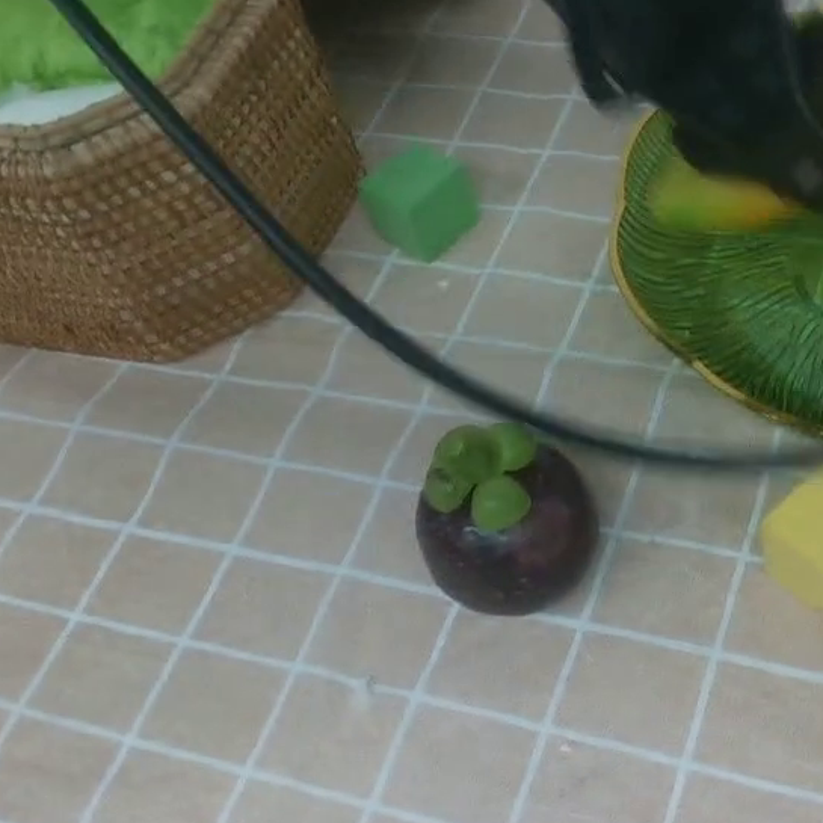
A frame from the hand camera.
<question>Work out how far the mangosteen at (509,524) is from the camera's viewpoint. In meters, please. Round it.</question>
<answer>0.45</answer>
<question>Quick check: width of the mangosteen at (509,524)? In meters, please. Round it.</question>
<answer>0.06</answer>
